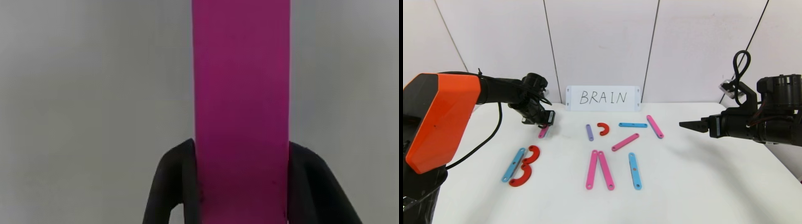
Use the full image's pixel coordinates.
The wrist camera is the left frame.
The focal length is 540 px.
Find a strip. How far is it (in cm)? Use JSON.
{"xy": [240, 54], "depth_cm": 10.6}
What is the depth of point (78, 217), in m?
0.15
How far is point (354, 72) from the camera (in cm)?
14.0
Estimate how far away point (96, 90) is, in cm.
14.4
